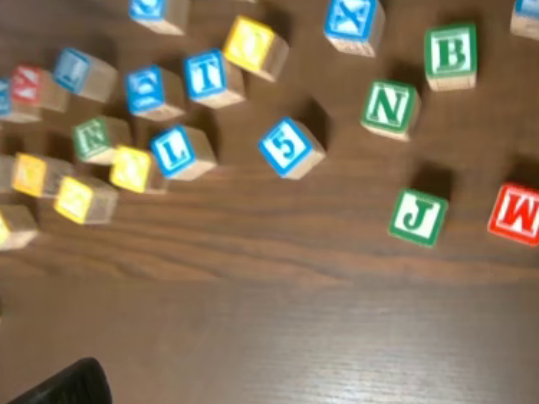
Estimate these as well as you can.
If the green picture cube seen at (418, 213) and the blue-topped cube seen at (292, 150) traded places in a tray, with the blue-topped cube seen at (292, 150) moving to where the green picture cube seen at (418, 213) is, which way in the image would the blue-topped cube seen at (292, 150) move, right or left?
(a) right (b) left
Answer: (a) right
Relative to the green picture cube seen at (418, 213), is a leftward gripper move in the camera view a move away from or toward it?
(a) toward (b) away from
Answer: (b) away from
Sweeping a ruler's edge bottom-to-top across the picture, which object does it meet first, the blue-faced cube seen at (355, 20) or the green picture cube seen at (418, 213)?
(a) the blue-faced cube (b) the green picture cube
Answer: (b) the green picture cube
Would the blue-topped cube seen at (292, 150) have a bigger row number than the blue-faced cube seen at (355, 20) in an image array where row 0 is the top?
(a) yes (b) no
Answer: (a) yes
